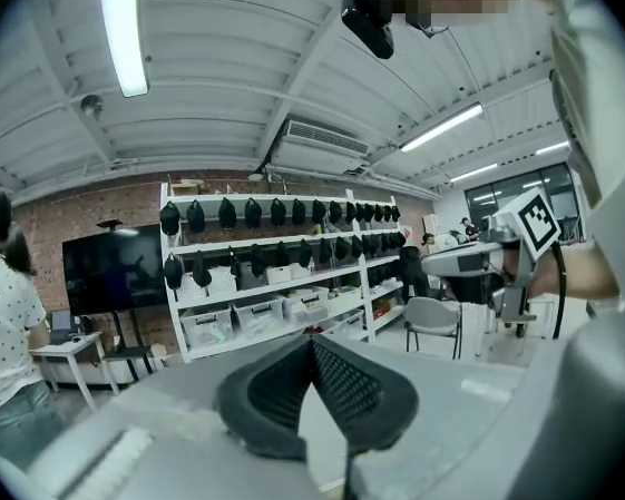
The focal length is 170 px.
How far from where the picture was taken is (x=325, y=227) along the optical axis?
2005mm

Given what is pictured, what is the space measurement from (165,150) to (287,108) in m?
1.68

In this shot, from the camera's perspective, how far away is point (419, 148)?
2400mm

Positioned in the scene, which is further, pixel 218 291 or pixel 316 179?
pixel 316 179

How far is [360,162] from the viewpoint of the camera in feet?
7.42

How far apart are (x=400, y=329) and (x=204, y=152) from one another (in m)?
3.62

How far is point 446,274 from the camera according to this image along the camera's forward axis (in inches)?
7.36

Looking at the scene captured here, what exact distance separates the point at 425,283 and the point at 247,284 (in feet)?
6.51

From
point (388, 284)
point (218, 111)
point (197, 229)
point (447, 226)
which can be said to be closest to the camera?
point (197, 229)

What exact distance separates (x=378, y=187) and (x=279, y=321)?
3.12 meters

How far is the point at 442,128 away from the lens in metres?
1.43

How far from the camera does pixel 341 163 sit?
224.2 cm

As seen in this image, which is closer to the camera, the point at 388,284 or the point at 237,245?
the point at 237,245

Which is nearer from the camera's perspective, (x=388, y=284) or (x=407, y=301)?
(x=407, y=301)

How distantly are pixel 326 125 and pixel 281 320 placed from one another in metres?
2.25

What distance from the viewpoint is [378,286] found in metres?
2.16

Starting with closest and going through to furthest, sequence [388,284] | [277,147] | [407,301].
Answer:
[277,147]
[407,301]
[388,284]

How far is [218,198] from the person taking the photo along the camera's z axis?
1.24 m

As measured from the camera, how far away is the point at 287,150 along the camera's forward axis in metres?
1.81

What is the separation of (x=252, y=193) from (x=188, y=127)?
1088 millimetres

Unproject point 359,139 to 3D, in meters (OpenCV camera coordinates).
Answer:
(0.689, -1.600, 2.150)

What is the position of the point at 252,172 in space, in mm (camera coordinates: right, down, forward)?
(-789, -1034, 2025)

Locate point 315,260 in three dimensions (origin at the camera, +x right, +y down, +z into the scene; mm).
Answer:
(37, 111, 1836)
